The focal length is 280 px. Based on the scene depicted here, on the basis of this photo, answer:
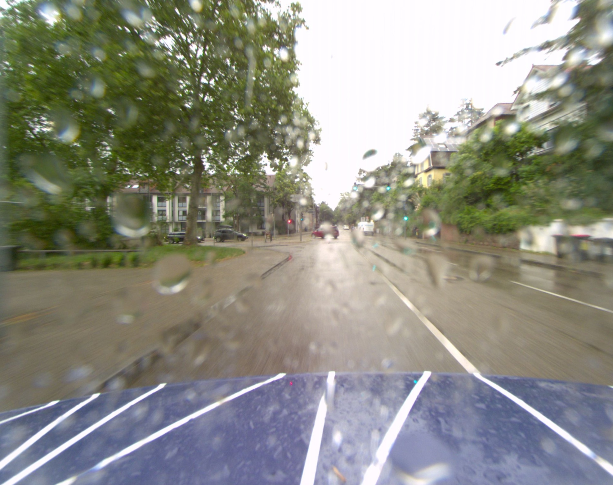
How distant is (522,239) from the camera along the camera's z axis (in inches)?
568

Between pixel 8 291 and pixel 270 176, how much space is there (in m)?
56.6

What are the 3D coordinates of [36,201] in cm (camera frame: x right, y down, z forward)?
(-1408, -218, 1626)

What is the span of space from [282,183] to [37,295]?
48.3m

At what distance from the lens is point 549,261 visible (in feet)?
41.9

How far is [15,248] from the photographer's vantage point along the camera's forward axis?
1401 centimetres

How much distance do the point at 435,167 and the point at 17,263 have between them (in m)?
49.0

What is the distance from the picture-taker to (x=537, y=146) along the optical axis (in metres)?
18.8

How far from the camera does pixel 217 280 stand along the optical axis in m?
8.96

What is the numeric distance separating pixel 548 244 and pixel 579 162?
5.89 metres

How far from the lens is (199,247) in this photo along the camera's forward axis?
17975mm

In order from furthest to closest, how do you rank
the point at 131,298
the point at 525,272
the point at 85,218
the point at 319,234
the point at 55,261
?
the point at 319,234 > the point at 85,218 > the point at 525,272 > the point at 55,261 > the point at 131,298

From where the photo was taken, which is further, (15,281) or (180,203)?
(180,203)

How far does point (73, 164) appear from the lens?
2614 centimetres

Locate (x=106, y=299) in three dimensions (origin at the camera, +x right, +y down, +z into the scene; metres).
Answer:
(-4.28, 1.21, 6.64)

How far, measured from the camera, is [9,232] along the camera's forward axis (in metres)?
13.4

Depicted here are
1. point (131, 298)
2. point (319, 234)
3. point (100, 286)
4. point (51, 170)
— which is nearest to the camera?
point (131, 298)

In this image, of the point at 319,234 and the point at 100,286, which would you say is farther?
the point at 319,234

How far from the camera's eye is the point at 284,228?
58198mm

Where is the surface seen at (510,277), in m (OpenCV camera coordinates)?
(11.76, 1.99, 15.22)

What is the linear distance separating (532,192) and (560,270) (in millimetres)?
6329

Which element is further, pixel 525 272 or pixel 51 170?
pixel 51 170

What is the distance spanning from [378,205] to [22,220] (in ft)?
156
